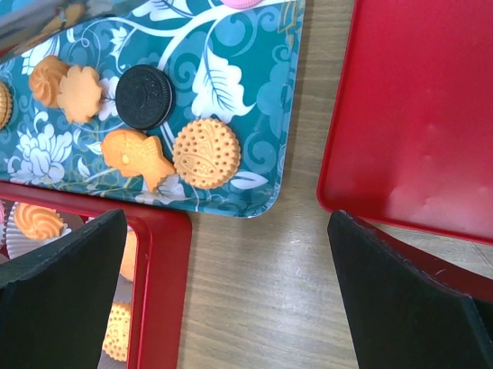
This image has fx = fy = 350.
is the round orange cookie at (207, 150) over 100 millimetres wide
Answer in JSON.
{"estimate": false}
